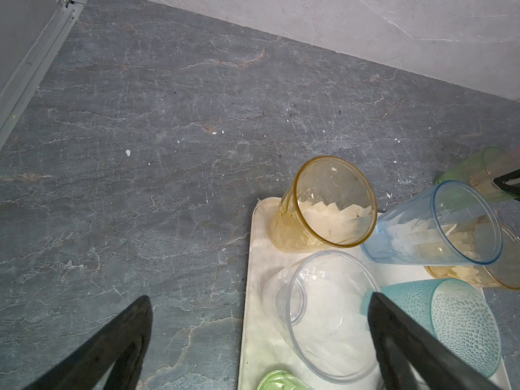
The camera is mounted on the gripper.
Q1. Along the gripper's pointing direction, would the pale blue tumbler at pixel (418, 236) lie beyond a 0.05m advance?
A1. yes

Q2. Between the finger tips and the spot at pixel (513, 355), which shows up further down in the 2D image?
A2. the spot at pixel (513, 355)

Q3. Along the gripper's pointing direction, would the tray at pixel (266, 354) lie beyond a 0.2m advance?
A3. no

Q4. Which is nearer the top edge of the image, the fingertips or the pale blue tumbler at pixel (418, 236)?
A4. the pale blue tumbler at pixel (418, 236)

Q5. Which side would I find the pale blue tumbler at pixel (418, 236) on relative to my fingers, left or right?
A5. right

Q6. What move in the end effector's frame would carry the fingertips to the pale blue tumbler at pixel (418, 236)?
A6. right: 0.173m, down: 0.066m, forward: 0.129m

